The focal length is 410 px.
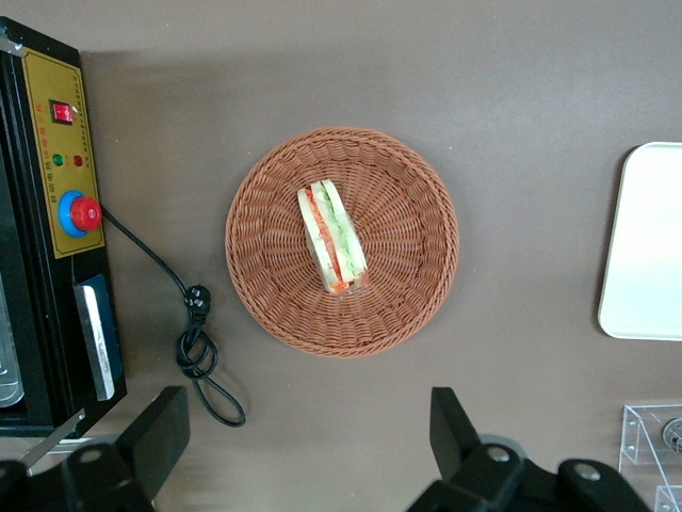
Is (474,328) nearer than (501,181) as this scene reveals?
No

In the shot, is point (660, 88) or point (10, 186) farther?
point (660, 88)

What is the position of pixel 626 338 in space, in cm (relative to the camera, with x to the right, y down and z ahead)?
(39.7, 10.8, 57.7)

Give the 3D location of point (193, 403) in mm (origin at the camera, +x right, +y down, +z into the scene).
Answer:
(-232, 219, 635)

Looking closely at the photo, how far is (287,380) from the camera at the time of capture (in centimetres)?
62.0

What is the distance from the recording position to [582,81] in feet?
1.705

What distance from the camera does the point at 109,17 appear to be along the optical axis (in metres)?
0.527

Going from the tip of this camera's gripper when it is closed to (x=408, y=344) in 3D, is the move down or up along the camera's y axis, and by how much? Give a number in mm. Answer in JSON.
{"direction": "down", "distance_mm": 67}

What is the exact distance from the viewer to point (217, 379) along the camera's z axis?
62.5 cm

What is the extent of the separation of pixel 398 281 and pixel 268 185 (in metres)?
0.215

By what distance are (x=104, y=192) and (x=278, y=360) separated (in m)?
0.341

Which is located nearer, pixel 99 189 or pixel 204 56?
pixel 204 56

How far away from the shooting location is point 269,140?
55.0cm

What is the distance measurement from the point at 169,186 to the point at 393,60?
342 millimetres

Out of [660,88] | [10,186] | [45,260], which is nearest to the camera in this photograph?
[10,186]

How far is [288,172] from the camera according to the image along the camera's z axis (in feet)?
1.743

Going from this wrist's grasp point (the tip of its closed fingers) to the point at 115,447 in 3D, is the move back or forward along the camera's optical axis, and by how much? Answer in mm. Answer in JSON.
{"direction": "back", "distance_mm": 51}

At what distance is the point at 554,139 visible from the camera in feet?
1.755

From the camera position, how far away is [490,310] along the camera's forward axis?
1.921ft

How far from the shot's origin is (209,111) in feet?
1.788

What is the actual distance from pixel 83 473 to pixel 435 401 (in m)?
0.101

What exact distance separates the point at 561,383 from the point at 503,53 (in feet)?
1.523

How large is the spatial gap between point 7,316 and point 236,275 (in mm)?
270

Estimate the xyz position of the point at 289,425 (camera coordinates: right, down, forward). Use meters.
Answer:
(-0.084, 0.252, 0.636)

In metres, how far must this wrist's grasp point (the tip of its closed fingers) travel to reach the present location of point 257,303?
0.394

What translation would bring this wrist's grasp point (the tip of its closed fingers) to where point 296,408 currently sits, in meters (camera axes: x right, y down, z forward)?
(-0.060, 0.170, 0.466)

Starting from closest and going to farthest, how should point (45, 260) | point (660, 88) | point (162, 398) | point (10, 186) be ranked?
1. point (162, 398)
2. point (10, 186)
3. point (45, 260)
4. point (660, 88)
